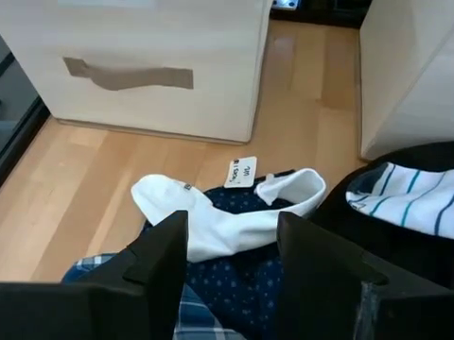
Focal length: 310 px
(1) which direction in depth does the white sock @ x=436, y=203 travel to get to the white tag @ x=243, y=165: farther from the camera or closer to it?
Solution: Farther
(2) On the screen, to get to the white tag, which vertical direction does the navy dotted cloth @ x=235, y=281 need to take?
Solution: Up
(3) In the image, to move the white garment @ x=226, y=232 to the white tag, is the direction down or up?
Solution: Up
(4) So to get the black garment @ x=453, y=263 to the white garment @ x=226, y=232, are we moving it closer to the camera or farther from the camera?
Solution: Farther
(5) Which direction, right or left, would a robot push the white sock to get it to the white garment @ x=226, y=232?
Solution: Left
(6) Pick the navy dotted cloth @ x=235, y=281 as your reference: is the white sock to the left or to the right in the frame?
Solution: Right
(7) Taking the black garment @ x=453, y=263 as the fixed target, in which direction, right or left, must the navy dotted cloth @ x=235, y=281 travel within the frame?
Solution: Right
(8) In the image, to move the white sock to the black garment @ x=453, y=263, is the direction down or up?
Solution: Down
